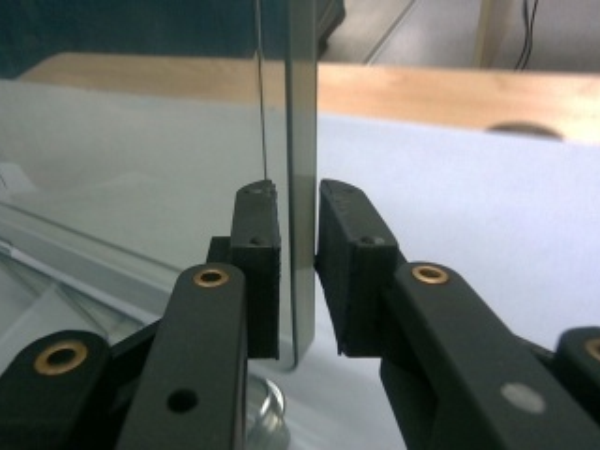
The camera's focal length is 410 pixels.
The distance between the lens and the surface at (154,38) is 0.116m.
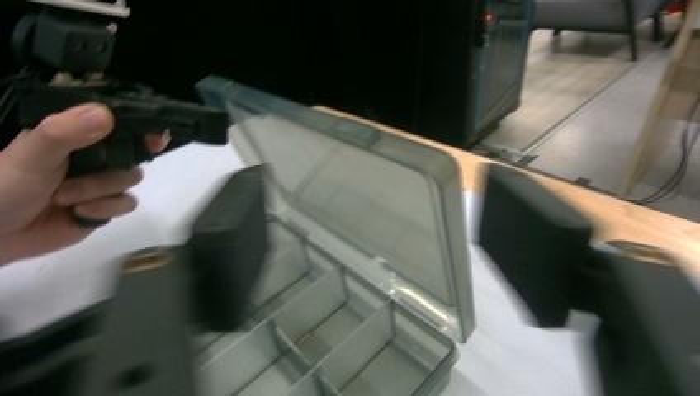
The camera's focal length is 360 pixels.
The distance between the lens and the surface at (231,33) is 0.921m.
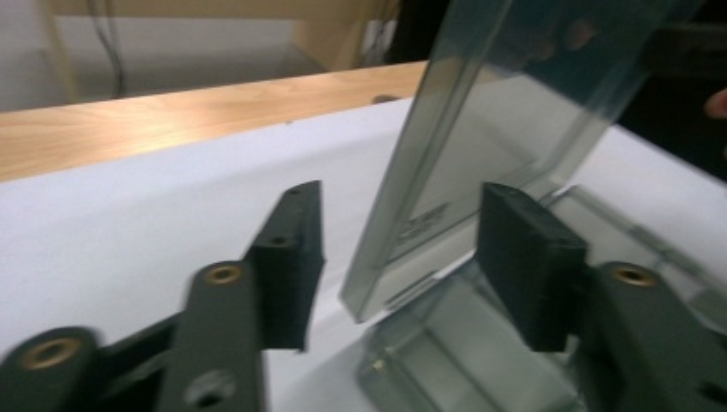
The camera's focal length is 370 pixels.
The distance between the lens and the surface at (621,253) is 0.229m.
